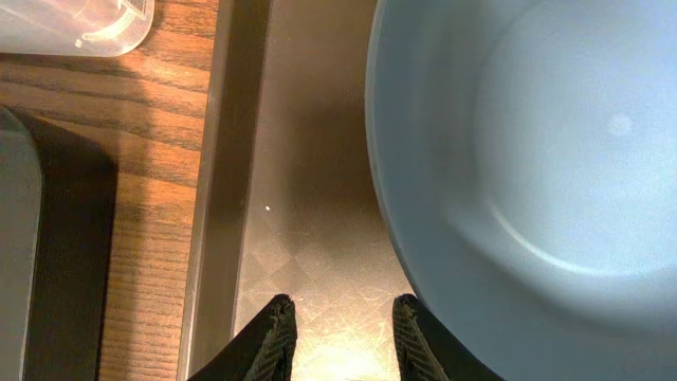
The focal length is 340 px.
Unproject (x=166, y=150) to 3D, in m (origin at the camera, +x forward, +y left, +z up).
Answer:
(0.139, 0.071, 0.016)

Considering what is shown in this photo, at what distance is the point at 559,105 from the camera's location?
13.2 cm

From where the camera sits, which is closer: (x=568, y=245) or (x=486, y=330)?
(x=486, y=330)

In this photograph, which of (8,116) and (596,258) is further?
(596,258)

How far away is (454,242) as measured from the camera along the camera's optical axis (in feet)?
0.396

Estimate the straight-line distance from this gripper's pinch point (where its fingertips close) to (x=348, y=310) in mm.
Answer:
46

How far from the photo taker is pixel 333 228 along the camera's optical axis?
138 mm

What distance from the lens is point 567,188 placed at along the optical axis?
13.3cm

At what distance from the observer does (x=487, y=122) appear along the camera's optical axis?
0.132 meters

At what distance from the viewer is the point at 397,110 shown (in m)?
0.107

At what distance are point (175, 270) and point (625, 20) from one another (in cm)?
20.3

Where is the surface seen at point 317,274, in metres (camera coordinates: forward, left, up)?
(0.138, 0.009, -0.033)

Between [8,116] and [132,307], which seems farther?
[132,307]

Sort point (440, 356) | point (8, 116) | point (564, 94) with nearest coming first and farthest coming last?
point (440, 356) → point (8, 116) → point (564, 94)

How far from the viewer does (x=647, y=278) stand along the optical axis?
132mm

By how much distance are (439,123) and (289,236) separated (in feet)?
0.237

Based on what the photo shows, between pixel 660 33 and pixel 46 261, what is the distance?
8.94 inches

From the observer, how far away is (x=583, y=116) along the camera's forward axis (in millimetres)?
132

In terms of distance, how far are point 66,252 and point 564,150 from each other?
181 millimetres

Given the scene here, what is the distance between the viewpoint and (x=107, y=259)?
5.43 inches

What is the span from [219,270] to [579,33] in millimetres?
166

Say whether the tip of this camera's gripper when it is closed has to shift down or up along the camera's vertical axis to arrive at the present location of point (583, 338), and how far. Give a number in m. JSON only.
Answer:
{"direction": "down", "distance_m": 0.019}

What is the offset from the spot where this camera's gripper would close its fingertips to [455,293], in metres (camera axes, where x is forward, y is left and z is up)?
(0.014, -0.038, 0.001)

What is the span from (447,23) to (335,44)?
43mm

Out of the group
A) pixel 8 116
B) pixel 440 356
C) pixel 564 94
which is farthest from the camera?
pixel 564 94

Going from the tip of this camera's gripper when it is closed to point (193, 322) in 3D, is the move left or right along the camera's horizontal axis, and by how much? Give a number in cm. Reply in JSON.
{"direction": "left", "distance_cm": 5.2}

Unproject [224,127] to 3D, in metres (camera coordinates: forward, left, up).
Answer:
(0.124, 0.042, 0.023)
